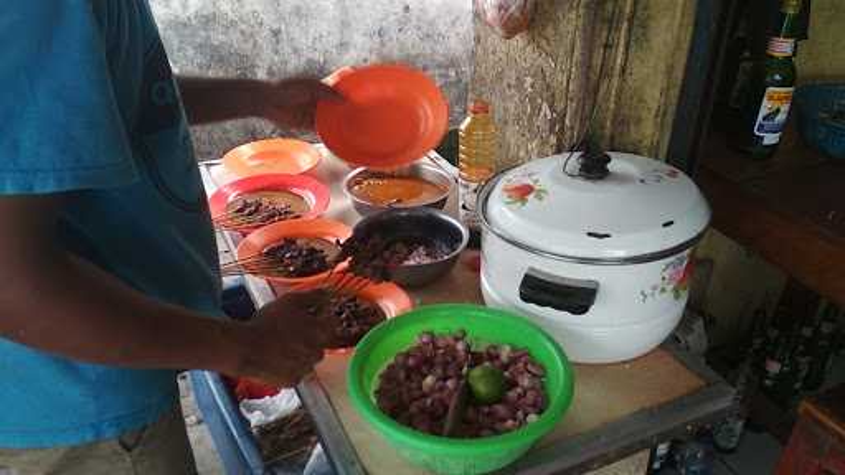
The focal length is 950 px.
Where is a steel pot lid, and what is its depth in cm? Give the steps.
Position in the image: (596, 208)
Endpoints: (479, 203), (708, 213)
Size in the image = sqrt((708 - 479)^2 + (213 - 203)^2) = 229 px
Physical size: about 30.9 cm
Depth = focal length * physical size / size in the image = 950 * 30.9 / 229 = 128.2 cm
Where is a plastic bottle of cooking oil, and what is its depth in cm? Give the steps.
Position in the image: (476, 162)
Endpoints: (471, 246), (481, 101)
Size in the image = sqrt((481 - 471)^2 + (246 - 101)^2) = 145 px
Physical size: about 25.7 cm
Depth = focal length * physical size / size in the image = 950 * 25.7 / 145 = 168.4 cm
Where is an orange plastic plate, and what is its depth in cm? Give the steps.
Position in the image: (383, 117)
Endpoints: (317, 127), (448, 106)
Size in the image = sqrt((448 - 317)^2 + (127 - 106)^2) = 133 px
Physical size: about 23.9 cm
Depth = focal length * physical size / size in the image = 950 * 23.9 / 133 = 170.7 cm
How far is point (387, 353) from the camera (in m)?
1.301
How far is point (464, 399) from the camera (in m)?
1.225
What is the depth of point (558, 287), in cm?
126.4
